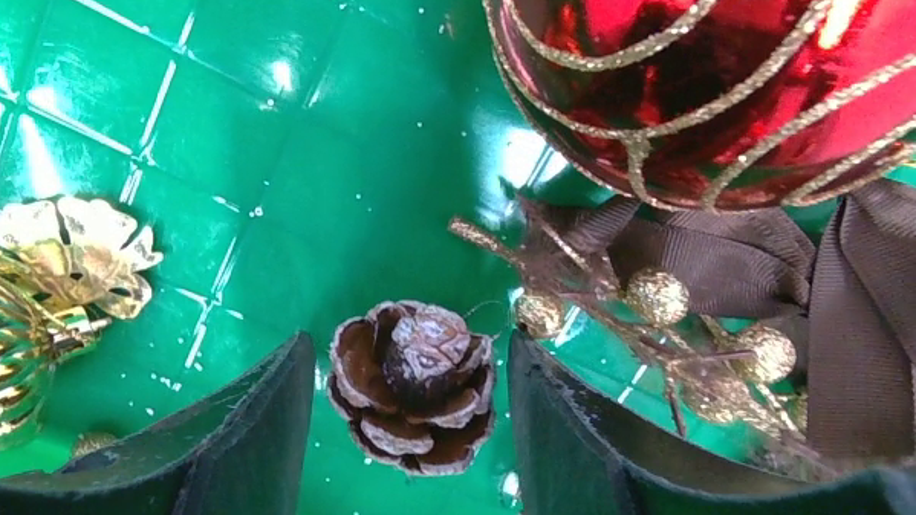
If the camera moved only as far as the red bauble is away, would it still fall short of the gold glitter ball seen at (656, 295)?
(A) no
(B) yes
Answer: B
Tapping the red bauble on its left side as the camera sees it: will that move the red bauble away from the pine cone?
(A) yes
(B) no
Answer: A
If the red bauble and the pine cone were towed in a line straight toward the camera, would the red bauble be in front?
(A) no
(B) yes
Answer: B
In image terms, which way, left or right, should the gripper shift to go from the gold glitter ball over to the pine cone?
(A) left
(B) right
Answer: A
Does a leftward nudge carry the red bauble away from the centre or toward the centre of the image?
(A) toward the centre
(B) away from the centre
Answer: A
